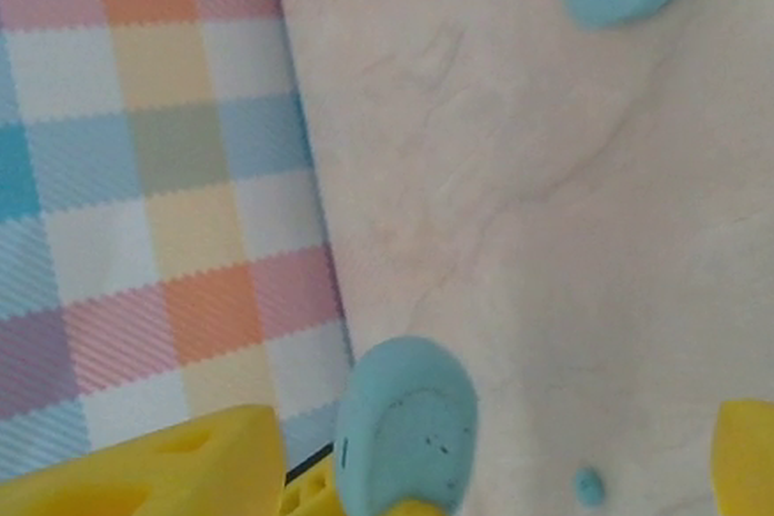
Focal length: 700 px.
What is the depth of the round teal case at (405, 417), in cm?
19.3
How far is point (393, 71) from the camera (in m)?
0.547
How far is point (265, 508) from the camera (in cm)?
8.9
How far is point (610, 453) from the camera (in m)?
0.406
